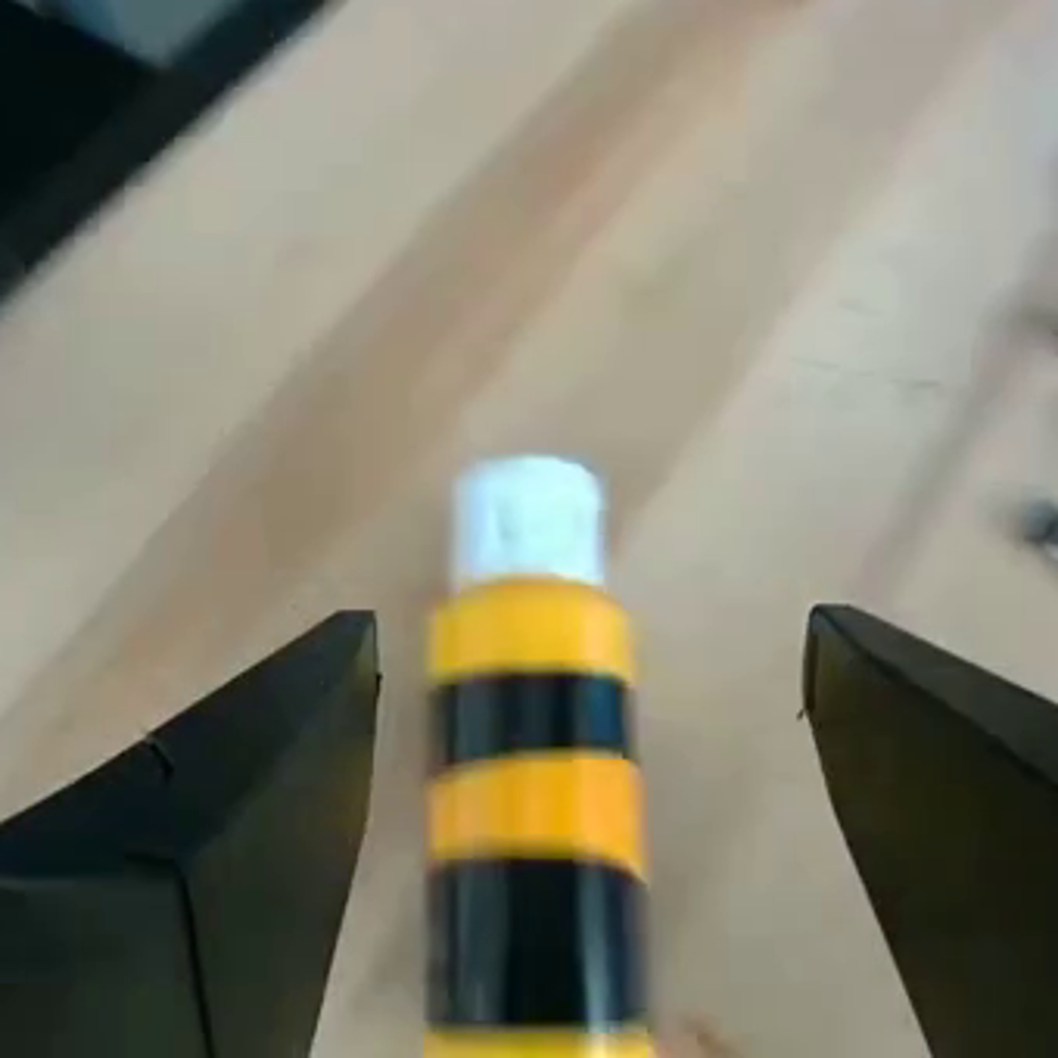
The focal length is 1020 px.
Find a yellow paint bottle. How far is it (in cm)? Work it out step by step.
Pixel: (533, 795)
Endpoints: (434, 757), (633, 757)
Size in pixels = 633 − 434 = 199 px
True size ≈ 3.0 cm
Distance from the camera = focal length × true size / size in pixels = 1020 × 3.0 / 199 = 15.4 cm
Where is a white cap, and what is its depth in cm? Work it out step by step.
Pixel: (533, 496)
Endpoints: (455, 522), (602, 522)
Size in pixels = 602 − 455 = 147 px
True size ≈ 2.4 cm
Distance from the camera = focal length × true size / size in pixels = 1020 × 2.4 / 147 = 16.7 cm
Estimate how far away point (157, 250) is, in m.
0.224
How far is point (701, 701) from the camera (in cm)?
18.4
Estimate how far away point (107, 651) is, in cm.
18.9
